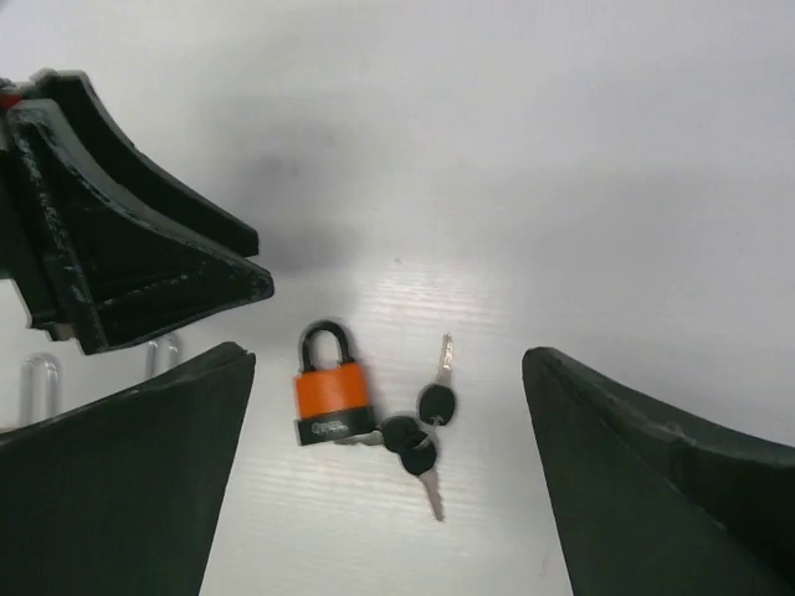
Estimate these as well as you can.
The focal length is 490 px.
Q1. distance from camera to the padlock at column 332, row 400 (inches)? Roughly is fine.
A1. Around 11 inches.

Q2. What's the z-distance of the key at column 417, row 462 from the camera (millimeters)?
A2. Estimated at 284 millimeters.

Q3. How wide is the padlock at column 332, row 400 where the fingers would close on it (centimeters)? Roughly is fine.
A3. It's about 4 centimeters across.

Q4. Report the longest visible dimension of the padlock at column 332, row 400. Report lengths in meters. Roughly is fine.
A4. I'd say 0.07 meters.

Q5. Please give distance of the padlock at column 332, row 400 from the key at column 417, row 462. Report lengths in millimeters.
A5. Roughly 62 millimeters.

